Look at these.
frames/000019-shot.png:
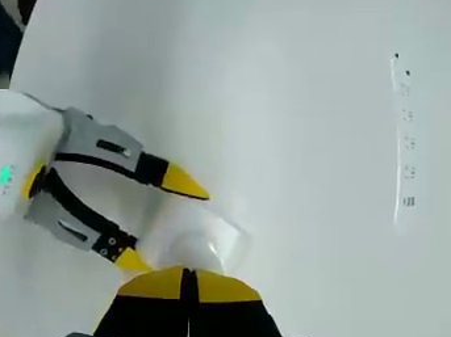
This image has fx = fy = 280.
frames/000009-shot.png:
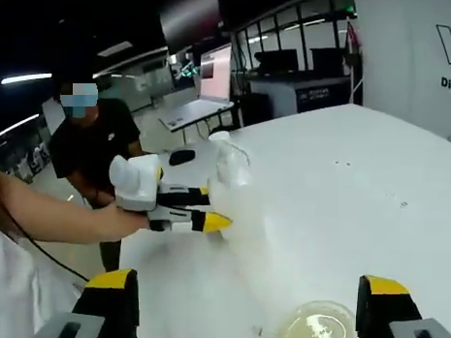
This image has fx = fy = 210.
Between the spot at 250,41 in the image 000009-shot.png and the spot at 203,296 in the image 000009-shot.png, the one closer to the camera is the spot at 203,296 in the image 000009-shot.png.
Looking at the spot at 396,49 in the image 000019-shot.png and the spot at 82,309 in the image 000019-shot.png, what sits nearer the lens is the spot at 82,309 in the image 000019-shot.png.
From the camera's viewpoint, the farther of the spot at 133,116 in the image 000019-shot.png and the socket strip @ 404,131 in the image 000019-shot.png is the socket strip @ 404,131 in the image 000019-shot.png.
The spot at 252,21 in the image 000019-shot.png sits 35 cm from the camera.
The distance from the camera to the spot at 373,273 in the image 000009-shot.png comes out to 23 cm.
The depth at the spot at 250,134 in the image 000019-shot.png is 34 cm.
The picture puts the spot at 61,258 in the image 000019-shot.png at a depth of 29 cm.
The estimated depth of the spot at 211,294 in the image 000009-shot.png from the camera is 27 cm.
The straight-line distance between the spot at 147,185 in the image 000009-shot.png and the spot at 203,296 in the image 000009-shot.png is 19 cm.
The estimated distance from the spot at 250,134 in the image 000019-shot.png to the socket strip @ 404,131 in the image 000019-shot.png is 26 cm.
